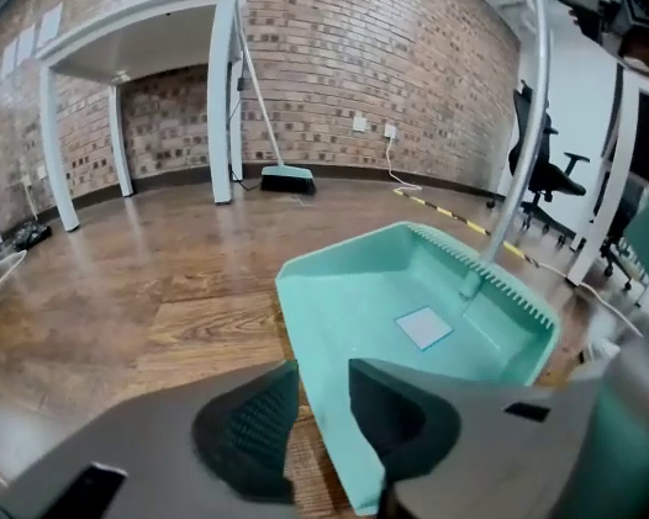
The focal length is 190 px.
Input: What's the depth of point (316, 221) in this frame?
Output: 472 mm
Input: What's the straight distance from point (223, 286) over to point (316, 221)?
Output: 298 mm
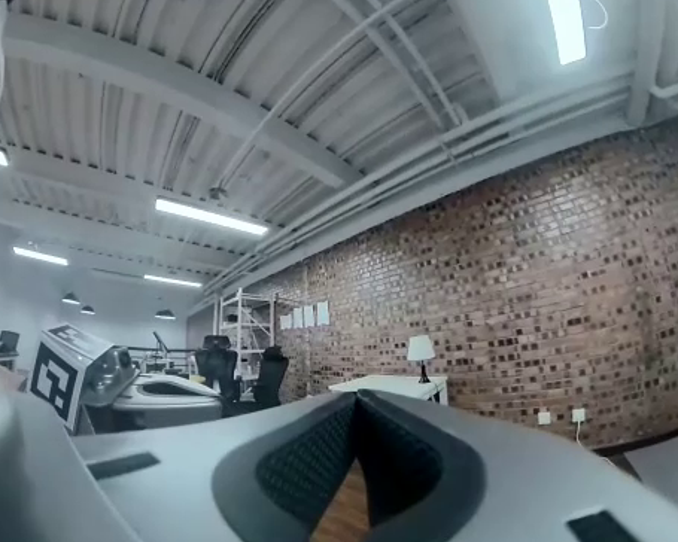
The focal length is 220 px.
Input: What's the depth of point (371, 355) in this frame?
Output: 2120 mm
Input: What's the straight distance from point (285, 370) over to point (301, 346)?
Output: 605 mm
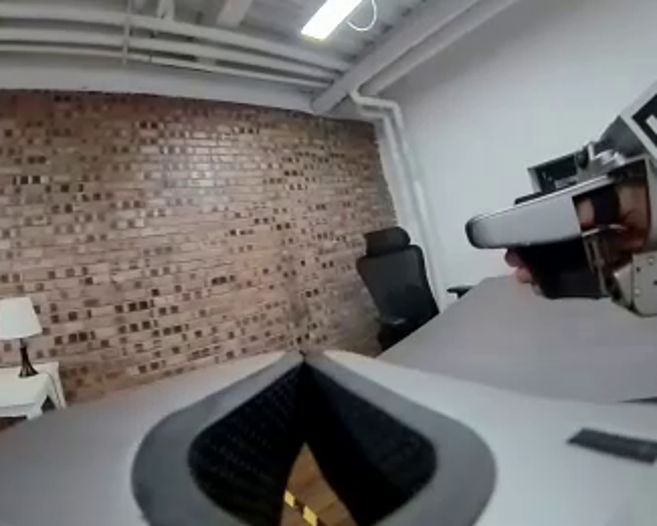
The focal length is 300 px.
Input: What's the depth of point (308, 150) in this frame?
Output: 2373 mm
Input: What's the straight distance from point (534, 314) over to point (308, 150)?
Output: 2003 mm
